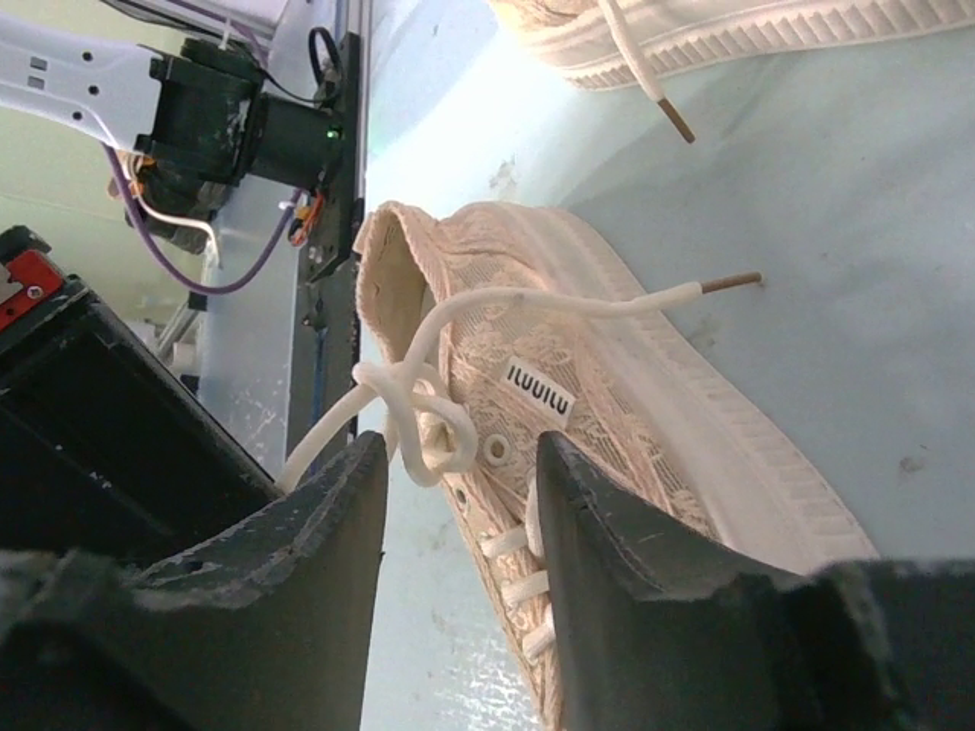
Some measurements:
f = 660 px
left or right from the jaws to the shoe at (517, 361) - right
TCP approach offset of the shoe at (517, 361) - 4 cm
